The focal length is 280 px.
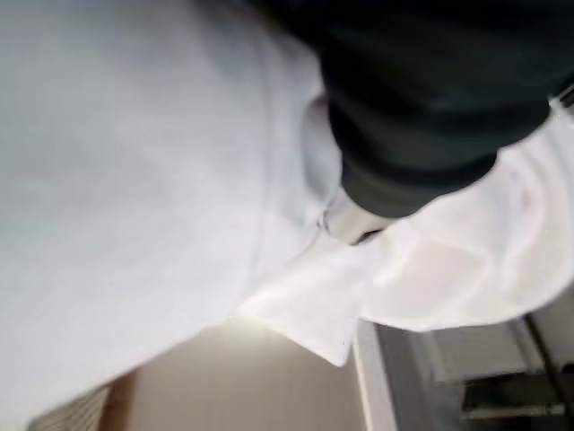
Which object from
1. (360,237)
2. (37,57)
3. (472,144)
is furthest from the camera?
(360,237)

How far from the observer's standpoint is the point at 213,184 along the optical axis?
0.065 metres

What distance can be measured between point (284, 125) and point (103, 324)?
6.3cm

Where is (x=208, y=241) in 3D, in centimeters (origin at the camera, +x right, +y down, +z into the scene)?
(-2.1, 0.3, 7.0)

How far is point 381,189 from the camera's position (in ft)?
0.277

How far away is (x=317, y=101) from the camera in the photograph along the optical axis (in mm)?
79

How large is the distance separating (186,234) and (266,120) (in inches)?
1.29

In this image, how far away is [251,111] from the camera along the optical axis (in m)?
0.064

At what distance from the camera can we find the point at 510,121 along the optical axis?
0.063 m

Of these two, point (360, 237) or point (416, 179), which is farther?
point (360, 237)

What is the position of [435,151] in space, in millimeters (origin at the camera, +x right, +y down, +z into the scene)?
(35, -20, 70)

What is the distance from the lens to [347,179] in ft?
0.295

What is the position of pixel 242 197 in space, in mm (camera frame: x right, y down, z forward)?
(-13, -8, 70)

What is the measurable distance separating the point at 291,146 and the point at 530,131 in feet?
0.182

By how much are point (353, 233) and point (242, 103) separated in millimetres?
71

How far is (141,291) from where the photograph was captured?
0.217ft

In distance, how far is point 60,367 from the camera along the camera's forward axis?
2.52 inches

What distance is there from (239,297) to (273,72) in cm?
6.2

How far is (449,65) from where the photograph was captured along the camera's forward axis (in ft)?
0.175

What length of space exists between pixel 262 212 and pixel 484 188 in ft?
0.329

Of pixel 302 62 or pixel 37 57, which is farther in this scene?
pixel 302 62

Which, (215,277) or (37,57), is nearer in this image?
(37,57)

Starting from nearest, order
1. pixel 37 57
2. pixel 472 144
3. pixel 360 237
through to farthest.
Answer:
pixel 37 57
pixel 472 144
pixel 360 237
